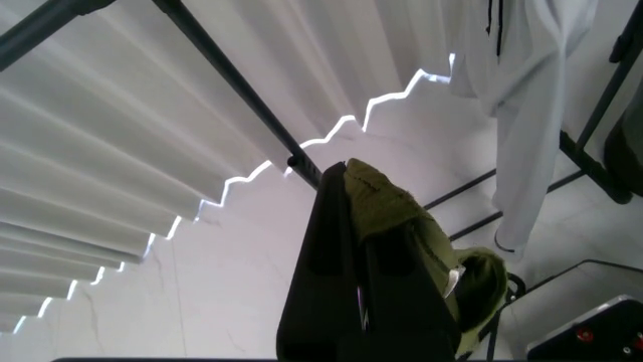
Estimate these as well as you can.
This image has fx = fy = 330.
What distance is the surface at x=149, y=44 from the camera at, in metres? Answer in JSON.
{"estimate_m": 0.947}
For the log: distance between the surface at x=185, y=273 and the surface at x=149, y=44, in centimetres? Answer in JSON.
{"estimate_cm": 104.3}
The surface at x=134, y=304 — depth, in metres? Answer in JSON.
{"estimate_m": 1.591}
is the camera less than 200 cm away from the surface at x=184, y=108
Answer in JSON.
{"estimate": true}
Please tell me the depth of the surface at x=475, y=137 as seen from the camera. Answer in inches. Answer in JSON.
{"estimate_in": 49.6}
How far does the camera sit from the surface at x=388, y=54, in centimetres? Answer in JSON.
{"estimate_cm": 127.8}
